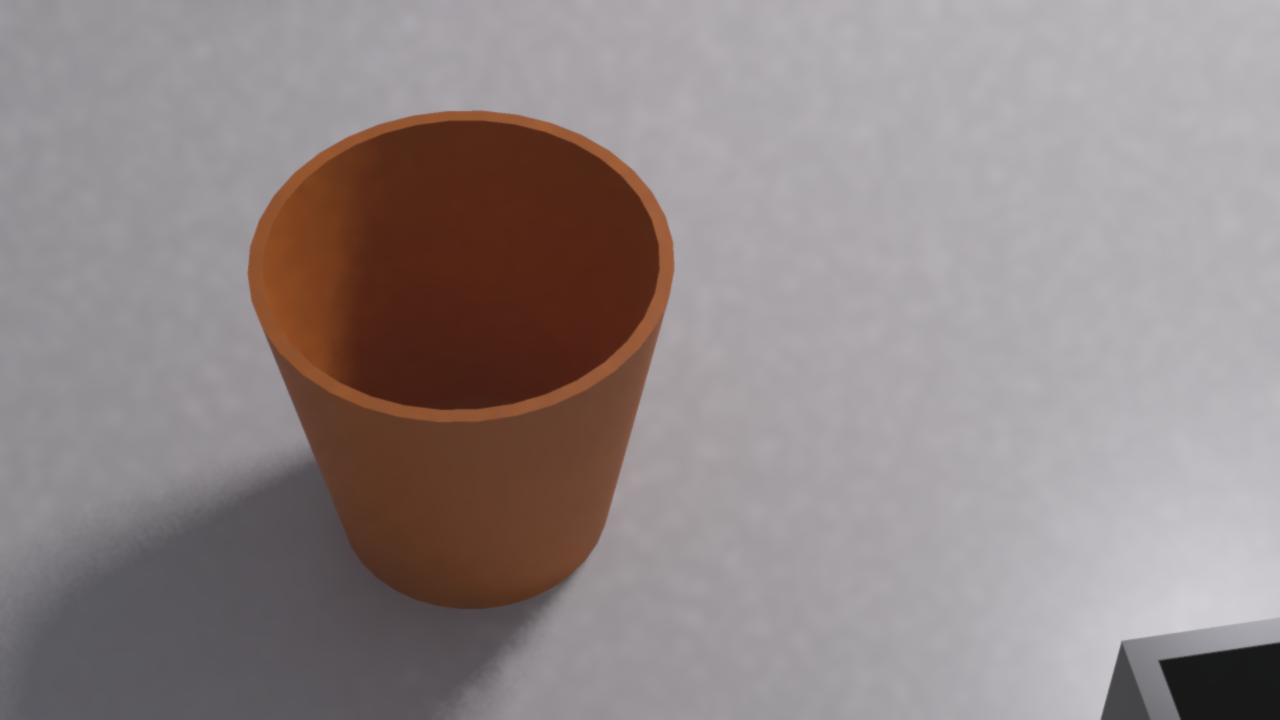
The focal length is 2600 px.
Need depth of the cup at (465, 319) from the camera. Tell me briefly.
Close to 23.1 inches.
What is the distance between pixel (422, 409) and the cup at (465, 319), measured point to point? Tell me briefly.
About 3.5 inches, straight-line.
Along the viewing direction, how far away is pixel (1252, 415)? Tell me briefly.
The depth is 23.9 inches.
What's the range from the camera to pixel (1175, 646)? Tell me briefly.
Somewhere near 18.6 inches.
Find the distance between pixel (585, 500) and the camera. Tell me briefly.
Pixel (585, 500) sits about 21.5 inches away.
